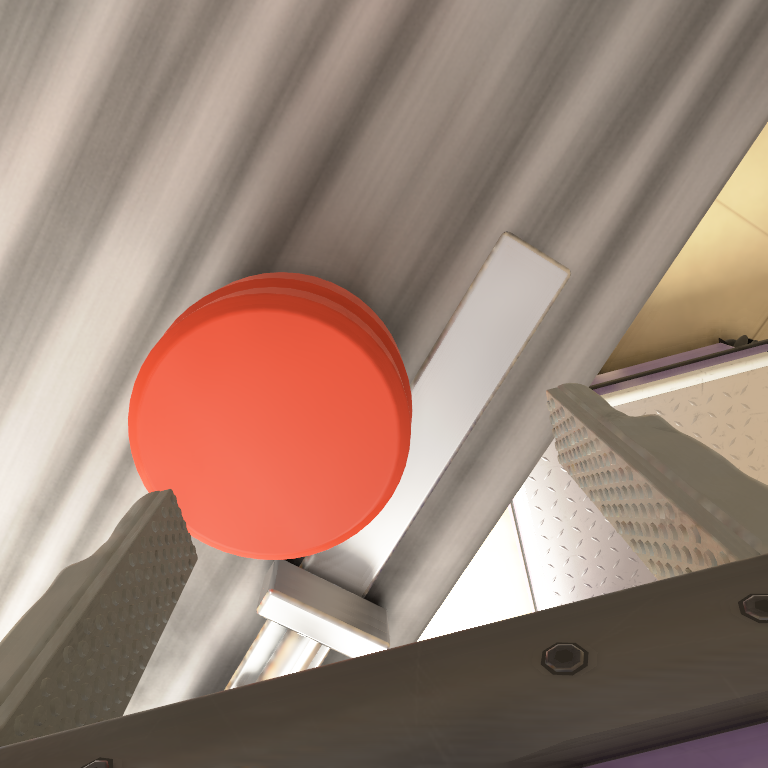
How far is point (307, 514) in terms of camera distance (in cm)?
24.0

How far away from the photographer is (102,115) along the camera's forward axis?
30.1 cm

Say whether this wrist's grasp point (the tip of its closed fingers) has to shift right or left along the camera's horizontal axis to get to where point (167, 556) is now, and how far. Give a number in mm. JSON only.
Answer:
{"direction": "left", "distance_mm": 52}

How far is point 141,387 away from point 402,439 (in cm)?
9.7

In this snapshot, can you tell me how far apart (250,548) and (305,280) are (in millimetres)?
108

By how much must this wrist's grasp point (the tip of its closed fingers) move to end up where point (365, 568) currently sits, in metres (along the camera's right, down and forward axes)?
(-0.006, 0.081, 0.184)

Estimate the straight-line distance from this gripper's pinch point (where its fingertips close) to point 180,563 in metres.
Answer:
0.057

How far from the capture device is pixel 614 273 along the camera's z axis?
33.3 centimetres

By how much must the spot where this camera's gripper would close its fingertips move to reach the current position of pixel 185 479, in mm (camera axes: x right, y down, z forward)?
(-69, 9, 50)

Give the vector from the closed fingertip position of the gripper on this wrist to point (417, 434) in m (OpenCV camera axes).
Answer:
(0.023, 0.001, 0.164)

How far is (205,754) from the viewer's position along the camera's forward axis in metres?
0.064

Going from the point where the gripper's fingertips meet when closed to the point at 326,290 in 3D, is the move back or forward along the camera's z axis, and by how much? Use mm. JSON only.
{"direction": "forward", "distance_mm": 65}

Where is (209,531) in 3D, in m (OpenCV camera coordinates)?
(-0.067, 0.056, 0.239)

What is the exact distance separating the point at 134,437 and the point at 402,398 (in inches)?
3.92

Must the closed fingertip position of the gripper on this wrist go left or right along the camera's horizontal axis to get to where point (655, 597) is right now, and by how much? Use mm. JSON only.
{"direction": "right", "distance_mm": 35}

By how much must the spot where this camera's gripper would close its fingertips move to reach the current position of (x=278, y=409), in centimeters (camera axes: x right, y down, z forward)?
(-3.4, -1.8, 4.5)

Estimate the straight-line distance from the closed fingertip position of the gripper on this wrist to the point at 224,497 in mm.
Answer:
78

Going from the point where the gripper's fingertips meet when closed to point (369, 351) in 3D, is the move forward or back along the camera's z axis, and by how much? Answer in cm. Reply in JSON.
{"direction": "forward", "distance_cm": 4.2}

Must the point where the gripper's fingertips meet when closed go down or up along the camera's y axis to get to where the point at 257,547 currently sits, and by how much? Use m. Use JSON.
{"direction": "down", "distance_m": 0.036}

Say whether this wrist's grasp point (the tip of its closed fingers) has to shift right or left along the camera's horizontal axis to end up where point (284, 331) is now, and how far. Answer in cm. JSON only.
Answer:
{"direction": "left", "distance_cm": 3.0}
